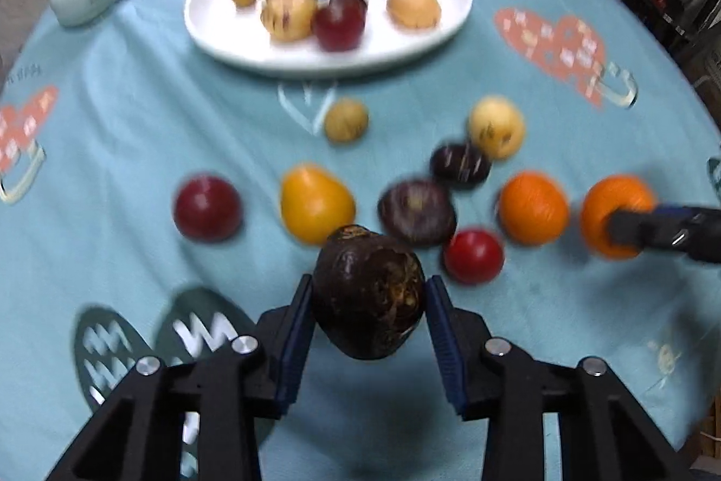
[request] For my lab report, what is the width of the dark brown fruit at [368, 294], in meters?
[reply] That'd be about 0.041 meters.
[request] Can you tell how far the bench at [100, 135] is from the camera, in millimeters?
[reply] The bench at [100, 135] sits about 191 millimeters away.
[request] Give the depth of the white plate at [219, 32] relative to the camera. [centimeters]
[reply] 23.2 centimeters or so.
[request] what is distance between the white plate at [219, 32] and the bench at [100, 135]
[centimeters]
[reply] The distance is about 12.8 centimeters.
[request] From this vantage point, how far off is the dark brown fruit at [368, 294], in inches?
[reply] 4.1 inches from the camera.
